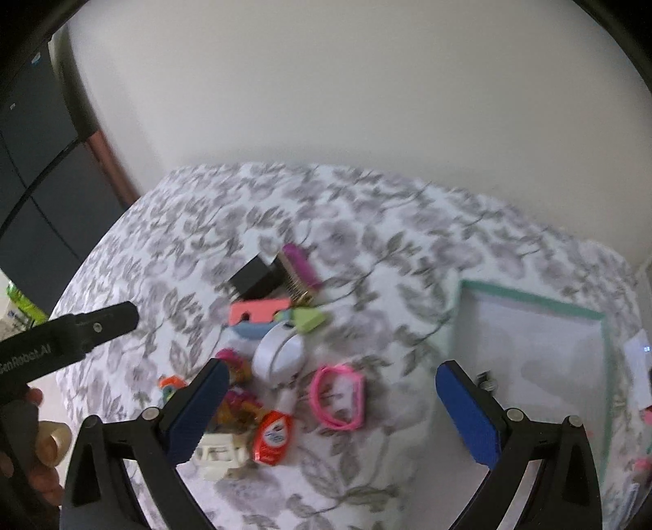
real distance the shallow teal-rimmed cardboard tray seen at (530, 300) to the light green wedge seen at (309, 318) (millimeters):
248
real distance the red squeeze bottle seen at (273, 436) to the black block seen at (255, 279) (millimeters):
171
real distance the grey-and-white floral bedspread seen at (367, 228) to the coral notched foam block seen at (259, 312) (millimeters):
178
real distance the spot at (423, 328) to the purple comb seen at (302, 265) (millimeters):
159
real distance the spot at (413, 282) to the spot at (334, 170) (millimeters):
285
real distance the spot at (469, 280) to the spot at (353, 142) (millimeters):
334
